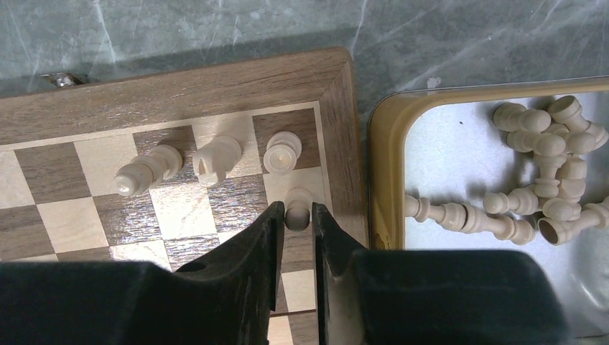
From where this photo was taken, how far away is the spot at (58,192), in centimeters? approximately 16.3 centimeters
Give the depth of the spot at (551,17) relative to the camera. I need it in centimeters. approximately 16.9 centimeters
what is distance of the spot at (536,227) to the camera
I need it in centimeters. approximately 19.7 centimeters
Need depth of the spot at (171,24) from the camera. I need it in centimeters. approximately 16.5 centimeters
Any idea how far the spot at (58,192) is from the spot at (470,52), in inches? approximately 9.3 inches
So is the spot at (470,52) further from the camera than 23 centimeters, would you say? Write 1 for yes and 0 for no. 0
